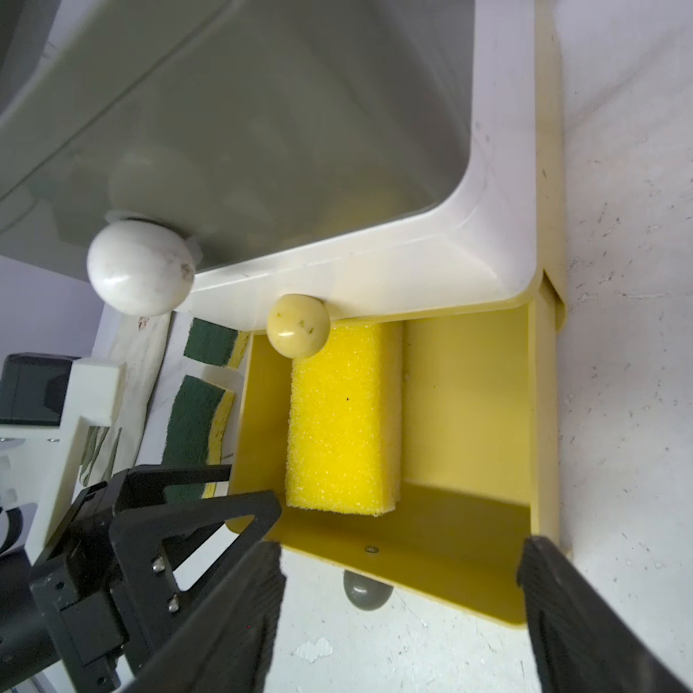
Is it correct to say that the round knob at (140, 258) sits farther from the camera than the yellow sponge at (344, 405)?
Options: yes | no
Answer: no
Does moving the round knob at (140, 258) to the image centre require increasing its x-coordinate?
Options: no | yes
Answer: yes
If you crop this photo from the bottom edge upward, is the round knob at (140, 258) the last of the two to be cut away, compared with the yellow sponge at (344, 405)?
Options: yes | no
Answer: yes
With a horizontal ruler's zero at the left edge of the photo, which has the larger reading, the round knob at (140, 258) or the yellow sponge at (344, 405)?
Options: the yellow sponge | the round knob
Answer: the yellow sponge
